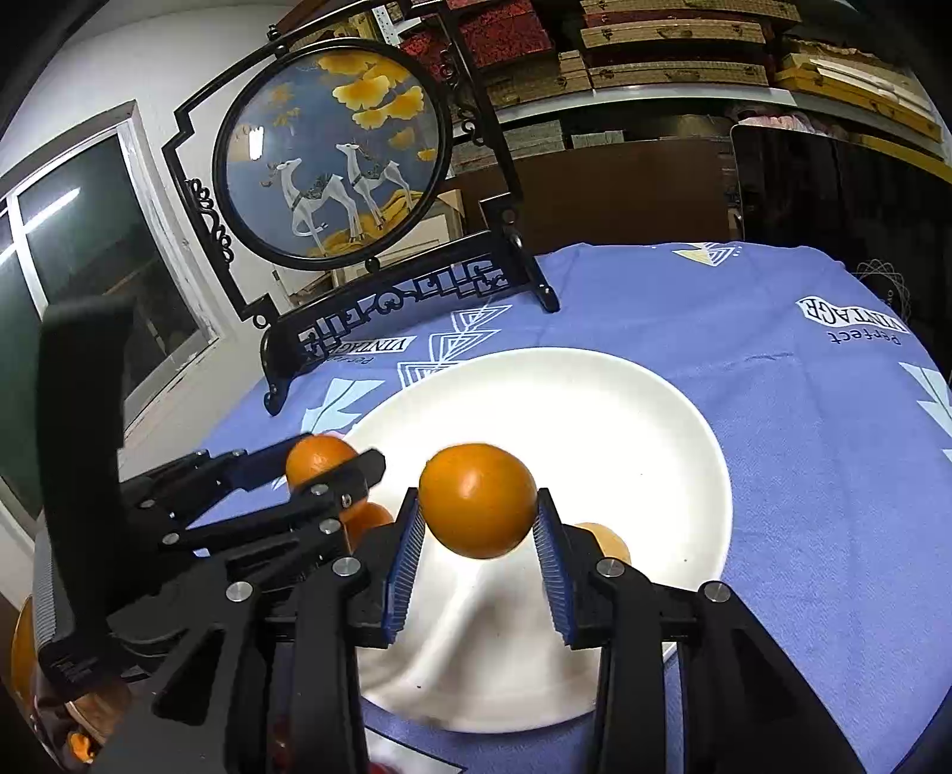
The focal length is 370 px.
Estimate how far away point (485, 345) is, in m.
0.386
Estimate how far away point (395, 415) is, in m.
0.283
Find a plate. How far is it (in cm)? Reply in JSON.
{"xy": [595, 405], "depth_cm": 24.3}
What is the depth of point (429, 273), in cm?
43.6
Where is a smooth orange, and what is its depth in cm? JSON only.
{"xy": [477, 499], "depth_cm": 9.7}
